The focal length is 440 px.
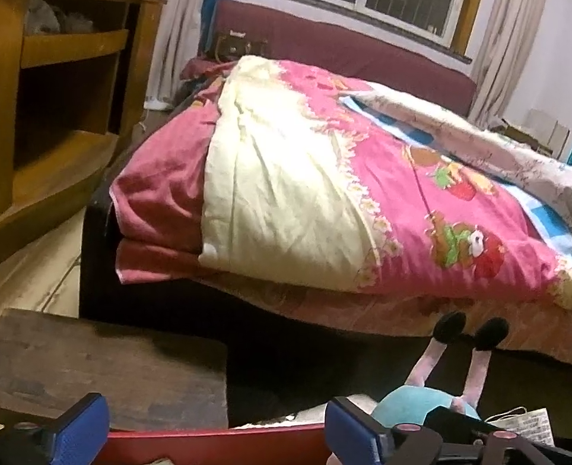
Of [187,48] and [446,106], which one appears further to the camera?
[446,106]

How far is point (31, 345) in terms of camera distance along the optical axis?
40.8cm

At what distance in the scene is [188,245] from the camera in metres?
0.466

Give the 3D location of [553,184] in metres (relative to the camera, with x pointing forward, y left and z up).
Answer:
(0.597, -0.417, 0.089)

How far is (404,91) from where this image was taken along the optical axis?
8.803 feet

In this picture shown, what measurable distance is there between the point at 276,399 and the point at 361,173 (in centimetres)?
29.7

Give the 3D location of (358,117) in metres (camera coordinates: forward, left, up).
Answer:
(0.908, -0.155, 0.243)

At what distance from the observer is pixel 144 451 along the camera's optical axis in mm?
280

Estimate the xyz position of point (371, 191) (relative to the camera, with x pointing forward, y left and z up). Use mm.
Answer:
(495, -96, 47)

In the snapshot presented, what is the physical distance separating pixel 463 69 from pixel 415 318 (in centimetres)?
281.1

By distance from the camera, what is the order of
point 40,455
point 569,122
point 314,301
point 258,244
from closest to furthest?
point 40,455 → point 258,244 → point 314,301 → point 569,122

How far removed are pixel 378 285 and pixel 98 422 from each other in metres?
0.387

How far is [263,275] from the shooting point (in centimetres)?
45.7

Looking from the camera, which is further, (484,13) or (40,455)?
(484,13)

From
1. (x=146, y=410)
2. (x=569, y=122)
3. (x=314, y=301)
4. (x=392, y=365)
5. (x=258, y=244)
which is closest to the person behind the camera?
(x=146, y=410)

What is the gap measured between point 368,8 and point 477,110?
990 millimetres

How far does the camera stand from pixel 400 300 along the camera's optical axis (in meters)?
0.502

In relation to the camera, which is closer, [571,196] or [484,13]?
[571,196]

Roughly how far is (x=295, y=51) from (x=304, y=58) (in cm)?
7.2

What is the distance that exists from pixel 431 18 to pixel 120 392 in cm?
318.5

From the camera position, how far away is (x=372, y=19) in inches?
105.30

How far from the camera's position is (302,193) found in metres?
0.468

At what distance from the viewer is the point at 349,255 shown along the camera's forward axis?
0.456m
